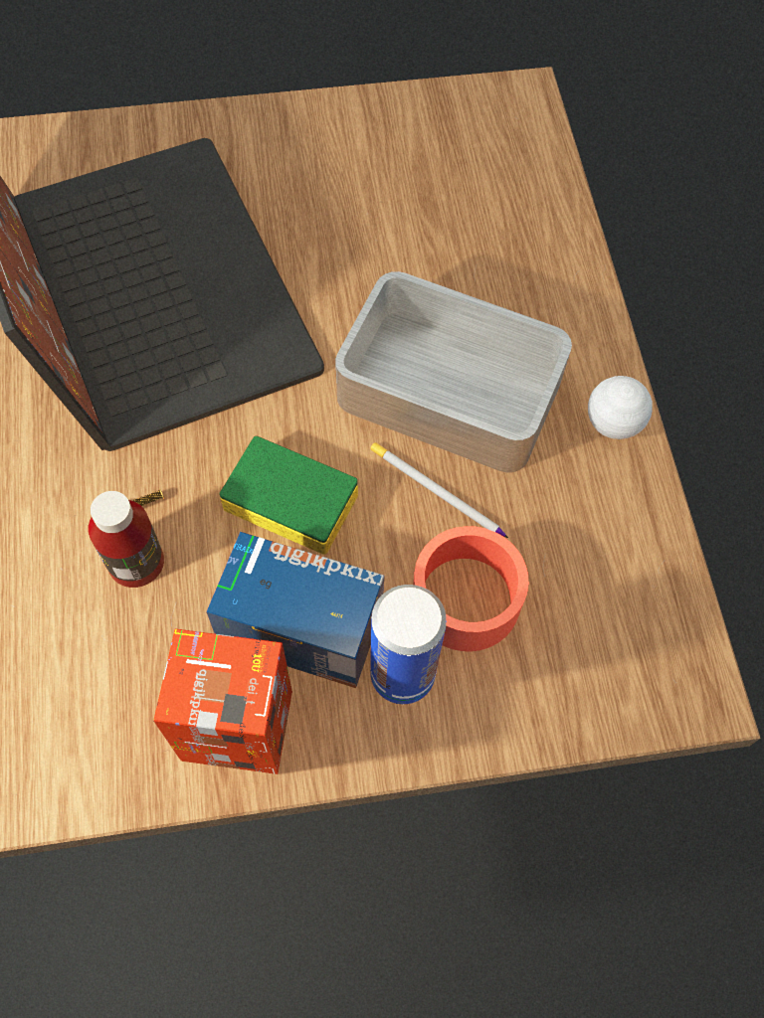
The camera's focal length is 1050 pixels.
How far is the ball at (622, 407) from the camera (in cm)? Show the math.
Actual span: about 5.5 cm
Opposite edges: (588, 407), (652, 407)
Span in the image = 652 - 588 = 64 px
Distance = focal length * actual span / span in the image = 1050 * 5.5 / 64 = 90.2 cm
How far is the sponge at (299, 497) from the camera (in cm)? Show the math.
Actual span: about 10.5 cm
Opposite edges: (234, 469), (345, 518)
Span in the image = sqrt((345 - 234)^2 + (518 - 469)^2) = 121 px
Distance = focal length * actual span / span in the image = 1050 * 10.5 / 121 = 91.1 cm
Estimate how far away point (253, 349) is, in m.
0.984
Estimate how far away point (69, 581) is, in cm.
89.0
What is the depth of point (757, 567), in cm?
187.8
